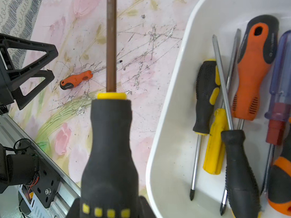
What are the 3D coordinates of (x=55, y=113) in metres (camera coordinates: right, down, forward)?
(-0.219, 0.010, 0.400)

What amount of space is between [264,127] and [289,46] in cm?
7.6

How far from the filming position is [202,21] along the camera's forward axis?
21.6cm

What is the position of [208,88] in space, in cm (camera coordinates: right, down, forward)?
(7.0, -2.2, 22.8)

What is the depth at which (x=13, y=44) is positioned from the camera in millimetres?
193

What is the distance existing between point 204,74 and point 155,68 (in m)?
0.085

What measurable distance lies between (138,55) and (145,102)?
7.9 cm

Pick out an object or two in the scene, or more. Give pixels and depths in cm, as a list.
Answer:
- black screwdriver (110, 142): 7.0 cm

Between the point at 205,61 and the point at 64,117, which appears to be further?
the point at 64,117

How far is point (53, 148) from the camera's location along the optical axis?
38.1cm

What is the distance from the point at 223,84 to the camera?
21.9cm

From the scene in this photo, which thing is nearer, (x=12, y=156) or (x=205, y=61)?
(x=205, y=61)

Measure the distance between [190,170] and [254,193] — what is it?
6.8 centimetres

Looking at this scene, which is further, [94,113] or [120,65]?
[120,65]

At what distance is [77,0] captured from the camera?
16.89 inches

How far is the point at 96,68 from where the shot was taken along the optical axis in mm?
357

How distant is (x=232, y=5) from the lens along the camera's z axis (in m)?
0.221

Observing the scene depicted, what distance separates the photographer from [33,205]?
1.229ft
